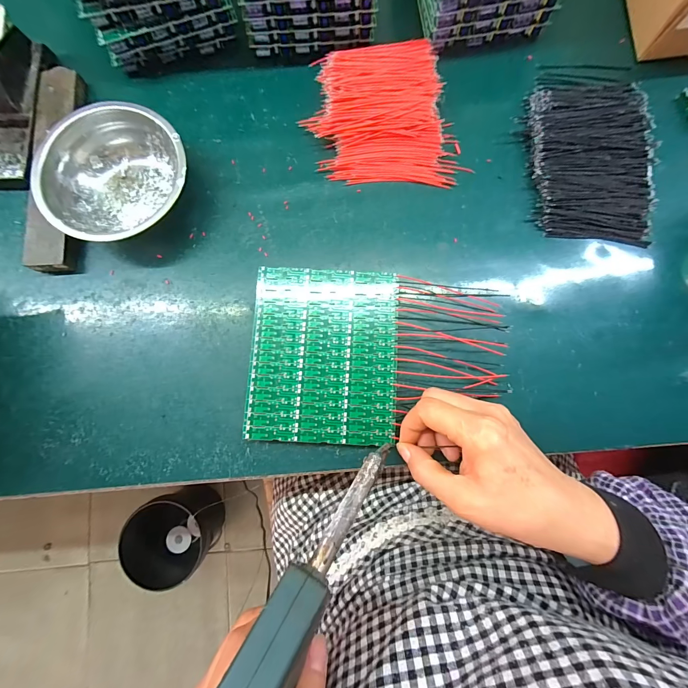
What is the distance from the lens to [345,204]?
312mm

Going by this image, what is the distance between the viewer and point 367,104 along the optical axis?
29.9 centimetres

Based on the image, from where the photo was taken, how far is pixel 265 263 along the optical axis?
30.0cm

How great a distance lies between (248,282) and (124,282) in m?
0.12

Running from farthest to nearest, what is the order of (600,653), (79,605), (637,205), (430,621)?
(79,605), (637,205), (430,621), (600,653)

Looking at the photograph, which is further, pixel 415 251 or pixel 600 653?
pixel 415 251

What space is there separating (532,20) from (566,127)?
0.396 feet

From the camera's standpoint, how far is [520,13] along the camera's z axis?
0.30 metres

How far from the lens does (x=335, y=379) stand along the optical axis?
0.896 feet

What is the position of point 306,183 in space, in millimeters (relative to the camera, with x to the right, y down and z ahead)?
(-37, -158, 315)

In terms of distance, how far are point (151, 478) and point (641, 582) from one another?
0.36m

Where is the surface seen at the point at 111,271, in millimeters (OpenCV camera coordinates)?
(-220, -68, 302)

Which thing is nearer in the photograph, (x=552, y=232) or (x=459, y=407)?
(x=459, y=407)

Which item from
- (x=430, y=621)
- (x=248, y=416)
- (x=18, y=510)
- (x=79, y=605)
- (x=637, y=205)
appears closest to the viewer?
(x=430, y=621)

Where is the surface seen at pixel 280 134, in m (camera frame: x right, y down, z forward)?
(-0.064, -0.212, 0.322)

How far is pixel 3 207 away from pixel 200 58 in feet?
0.81

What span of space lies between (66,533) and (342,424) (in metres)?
1.10

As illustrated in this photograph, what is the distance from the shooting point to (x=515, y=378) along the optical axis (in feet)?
0.93

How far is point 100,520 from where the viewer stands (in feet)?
2.92

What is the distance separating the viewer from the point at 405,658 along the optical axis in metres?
0.20

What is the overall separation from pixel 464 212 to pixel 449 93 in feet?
0.43

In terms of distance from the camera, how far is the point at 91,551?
882 mm

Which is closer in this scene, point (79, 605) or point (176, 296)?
point (176, 296)
